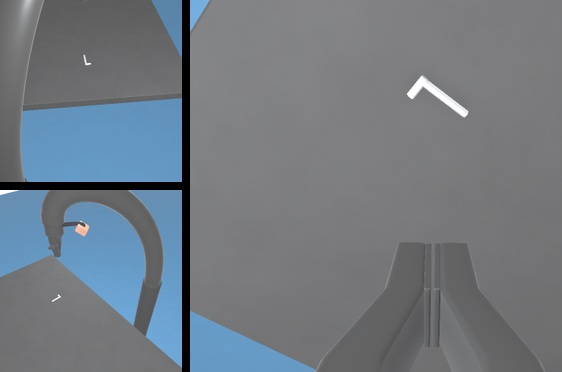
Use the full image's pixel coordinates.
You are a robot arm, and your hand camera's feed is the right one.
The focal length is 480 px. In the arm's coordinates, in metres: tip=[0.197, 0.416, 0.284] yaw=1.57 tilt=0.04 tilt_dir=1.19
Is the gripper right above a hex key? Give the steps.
Hex key: pixel (437, 94)
Where the gripper would land: (422, 49)
Offset right in the image ≈ 0.011 m
Offset up in the image ≈ -0.032 m
Image right, in the arm's axes = (cos(yaw), sin(yaw)) = (cos(1.57), sin(1.57)) = (0.001, 1.000)
Image up, in the arm's axes = (-sin(yaw), cos(yaw)) = (-1.000, 0.001)
Move = offset right × image right + offset up × image up = 0.011 × (0.001, 1.000) + (-0.032) × (-1.000, 0.001) = (0.032, 0.011) m
Goal = tip + move = (0.197, 0.416) + (0.032, 0.011) = (0.229, 0.427) m
Distance to move = √(0.032² + 0.011²) = 0.034 m
Lined up (within 0.02 m)? 0.034 ≥ 0.02, so no
